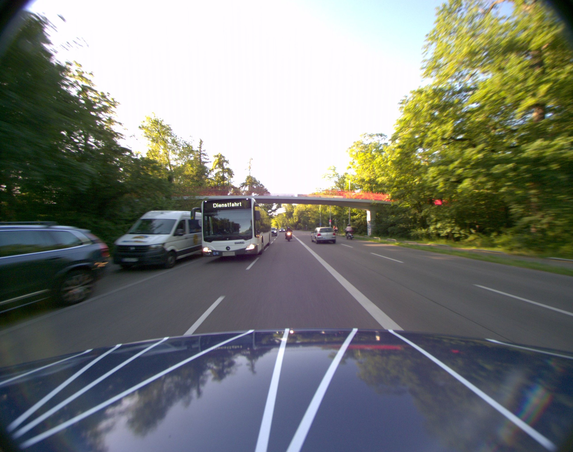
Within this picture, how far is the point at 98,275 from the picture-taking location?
5.02 metres

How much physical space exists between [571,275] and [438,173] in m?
6.55

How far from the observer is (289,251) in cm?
1301

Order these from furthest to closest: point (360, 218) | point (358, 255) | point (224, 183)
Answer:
point (224, 183), point (360, 218), point (358, 255)

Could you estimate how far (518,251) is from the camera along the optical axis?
11154mm

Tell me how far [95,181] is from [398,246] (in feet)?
58.4

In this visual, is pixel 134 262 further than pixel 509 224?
No

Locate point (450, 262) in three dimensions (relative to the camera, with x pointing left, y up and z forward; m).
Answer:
(-6.64, -1.40, 8.20)

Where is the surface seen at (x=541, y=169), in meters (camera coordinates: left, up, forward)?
(-11.05, 2.54, 8.75)

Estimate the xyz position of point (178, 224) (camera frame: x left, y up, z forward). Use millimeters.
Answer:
(4931, 172, 9087)

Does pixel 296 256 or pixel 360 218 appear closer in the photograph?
pixel 296 256

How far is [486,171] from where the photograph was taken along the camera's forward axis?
9.51 meters

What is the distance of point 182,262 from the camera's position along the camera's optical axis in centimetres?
1043

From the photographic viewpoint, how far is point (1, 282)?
3303mm

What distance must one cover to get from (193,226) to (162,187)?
271cm

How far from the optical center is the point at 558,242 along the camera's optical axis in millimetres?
9799

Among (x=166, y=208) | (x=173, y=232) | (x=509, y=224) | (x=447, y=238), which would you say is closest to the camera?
(x=173, y=232)

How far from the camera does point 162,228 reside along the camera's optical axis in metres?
9.69

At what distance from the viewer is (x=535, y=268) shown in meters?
6.45

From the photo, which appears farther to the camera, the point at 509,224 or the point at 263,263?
the point at 509,224

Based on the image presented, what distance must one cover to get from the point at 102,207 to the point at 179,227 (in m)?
5.50

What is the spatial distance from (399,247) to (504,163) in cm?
653

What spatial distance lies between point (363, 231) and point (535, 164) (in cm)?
2571
